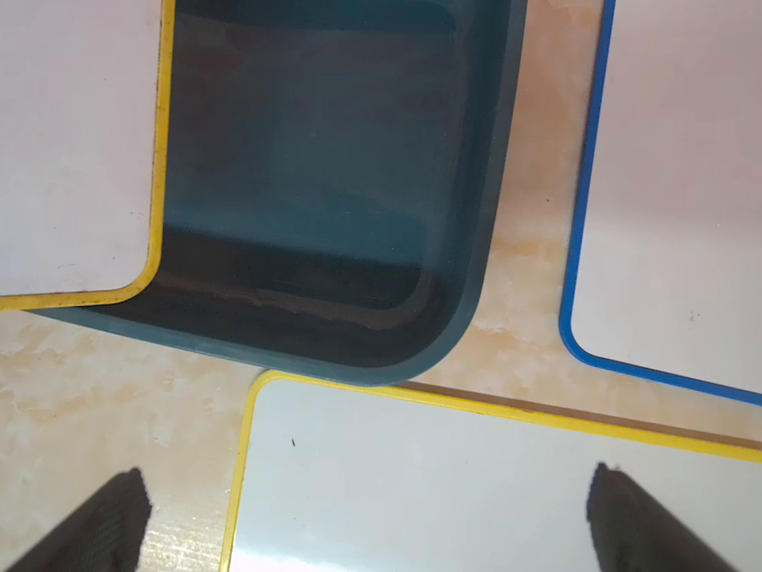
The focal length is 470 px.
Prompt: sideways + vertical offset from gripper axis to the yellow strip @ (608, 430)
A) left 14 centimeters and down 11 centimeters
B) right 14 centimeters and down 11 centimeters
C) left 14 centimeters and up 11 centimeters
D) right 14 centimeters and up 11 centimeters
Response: B) right 14 centimeters and down 11 centimeters

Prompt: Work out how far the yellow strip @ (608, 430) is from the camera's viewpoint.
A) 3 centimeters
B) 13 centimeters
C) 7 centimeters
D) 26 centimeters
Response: D) 26 centimeters

